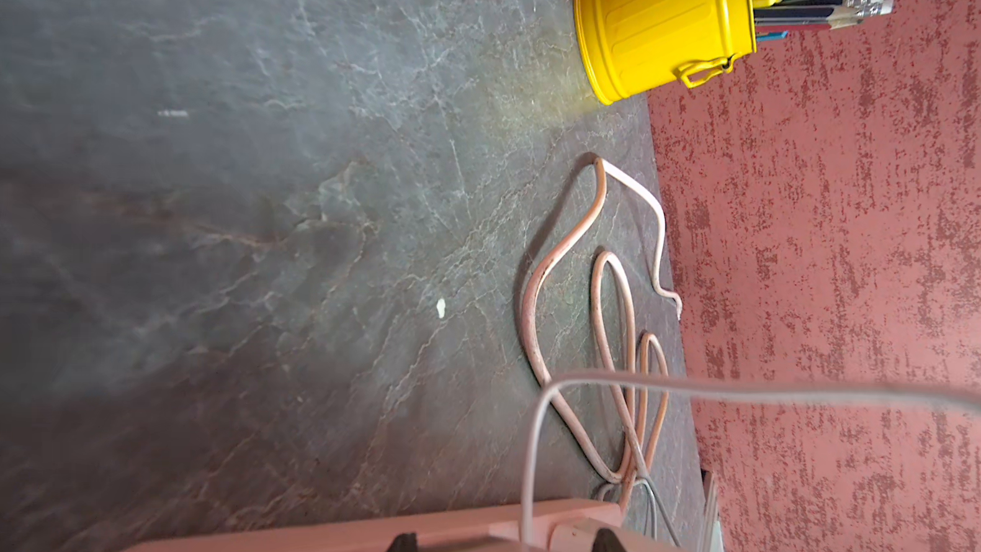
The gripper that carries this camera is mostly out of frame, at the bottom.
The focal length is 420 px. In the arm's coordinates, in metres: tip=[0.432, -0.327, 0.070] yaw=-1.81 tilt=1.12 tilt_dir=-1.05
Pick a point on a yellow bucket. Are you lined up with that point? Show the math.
Yellow bucket: pixel (663, 9)
Going straight down, the gripper lands at: (504, 551)
Error right in the picture ~ 0.185 m
Error up in the picture ~ 0.286 m
Picture right, in the arm's axes = (cos(yaw), sin(yaw)) = (cos(-1.81), sin(-1.81)) = (-0.237, -0.972)
Picture up, in the arm's axes = (-sin(yaw), cos(yaw)) = (0.972, -0.237)
Move = error right * picture right + error up * picture up = 0.185 * (-0.237, -0.972) + 0.286 * (0.972, -0.237) = (0.234, -0.248) m
Target = tip + move = (0.432, -0.327) + (0.234, -0.248) = (0.666, -0.575) m
Length of the move = sqrt(0.234**2 + (-0.248)**2) = 0.341 m
Lined up (within 0.02 m)? 0.341 >= 0.02, so no
